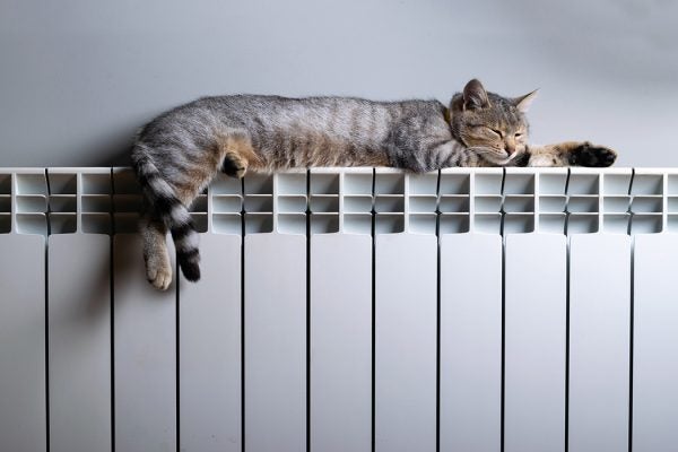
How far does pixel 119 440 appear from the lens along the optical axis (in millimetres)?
916

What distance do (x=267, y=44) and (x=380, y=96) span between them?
0.26 m

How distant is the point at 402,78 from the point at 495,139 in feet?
0.79

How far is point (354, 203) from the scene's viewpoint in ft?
3.02

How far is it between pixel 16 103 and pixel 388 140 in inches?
30.3

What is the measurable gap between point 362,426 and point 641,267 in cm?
57

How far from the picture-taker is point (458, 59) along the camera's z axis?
1.12 m

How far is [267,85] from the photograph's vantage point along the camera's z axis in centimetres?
111

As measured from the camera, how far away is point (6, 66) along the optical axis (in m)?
1.08

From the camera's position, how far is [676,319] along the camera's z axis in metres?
0.93

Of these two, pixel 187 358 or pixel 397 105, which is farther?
pixel 397 105

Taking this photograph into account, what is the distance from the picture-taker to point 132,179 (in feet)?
3.00

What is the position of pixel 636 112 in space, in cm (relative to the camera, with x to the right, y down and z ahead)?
(64, -24, 112)

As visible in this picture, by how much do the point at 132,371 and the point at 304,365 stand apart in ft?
0.98

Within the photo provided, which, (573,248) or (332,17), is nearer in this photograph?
(573,248)

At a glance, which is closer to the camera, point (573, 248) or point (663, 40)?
point (573, 248)

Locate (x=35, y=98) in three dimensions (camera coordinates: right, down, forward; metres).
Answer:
(-0.63, -0.26, 1.08)

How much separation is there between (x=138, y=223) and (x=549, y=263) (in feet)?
2.37

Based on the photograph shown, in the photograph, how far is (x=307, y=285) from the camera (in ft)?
2.99

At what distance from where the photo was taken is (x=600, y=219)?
0.93m

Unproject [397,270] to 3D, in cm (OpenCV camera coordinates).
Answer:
(10, 8, 91)
